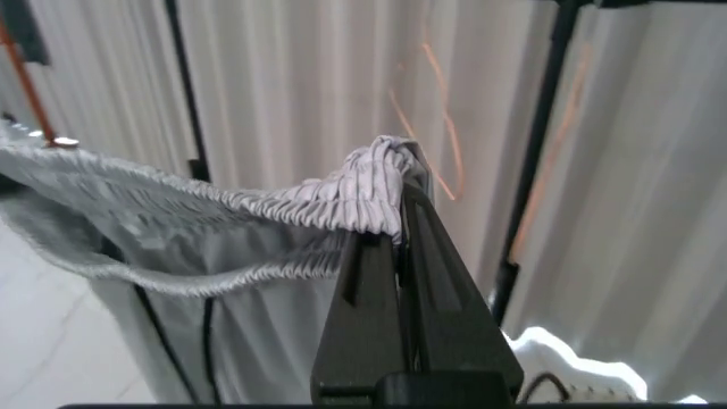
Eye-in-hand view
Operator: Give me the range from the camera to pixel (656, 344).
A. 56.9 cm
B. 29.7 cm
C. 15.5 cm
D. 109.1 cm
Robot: D.
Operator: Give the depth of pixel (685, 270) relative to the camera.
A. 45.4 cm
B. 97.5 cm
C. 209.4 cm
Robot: B.
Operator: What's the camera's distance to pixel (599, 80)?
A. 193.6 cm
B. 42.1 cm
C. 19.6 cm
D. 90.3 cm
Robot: D.
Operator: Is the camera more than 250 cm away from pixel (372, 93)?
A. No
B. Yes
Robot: A.
